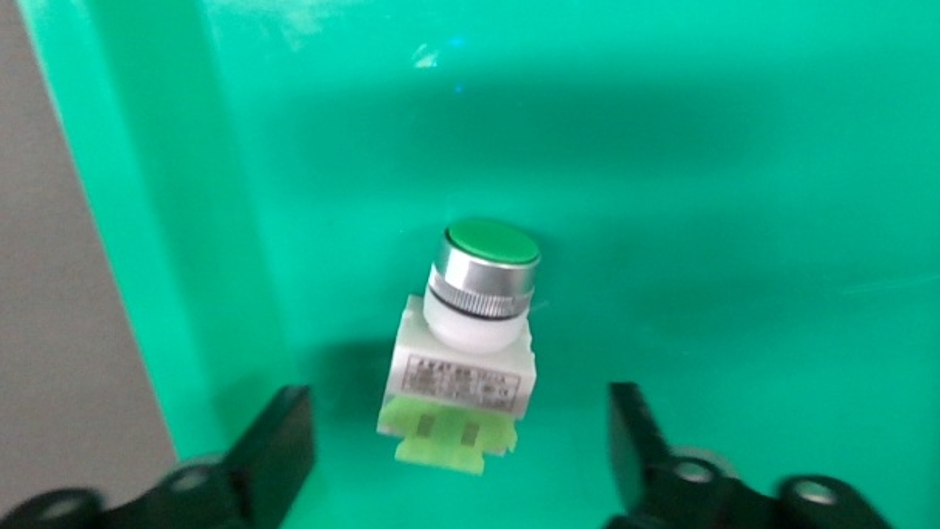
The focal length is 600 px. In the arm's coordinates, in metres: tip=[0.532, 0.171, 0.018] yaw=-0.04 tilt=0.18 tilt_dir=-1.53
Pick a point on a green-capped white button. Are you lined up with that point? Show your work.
Green-capped white button: at (469, 330)
Where the gripper would land: (461, 431)
Offset right in the picture ≈ 0.004 m
Offset up in the picture ≈ 0.033 m
Picture right, in the arm's axes = (cos(yaw), sin(yaw)) = (cos(-0.04), sin(-0.04)) = (0.999, -0.040)
Picture up, in the arm's axes = (-sin(yaw), cos(yaw)) = (0.040, 0.999)
Move = offset right × picture right + offset up × picture up = 0.004 × (0.999, -0.040) + 0.033 × (0.040, 0.999) = (0.005, 0.033) m
Target = tip + move = (0.532, 0.171) + (0.005, 0.033) = (0.537, 0.204) m
Length of the move = √(0.005² + 0.033²) = 0.033 m
Lined up (within 0.02 m)? 0.033 ≥ 0.02, so no
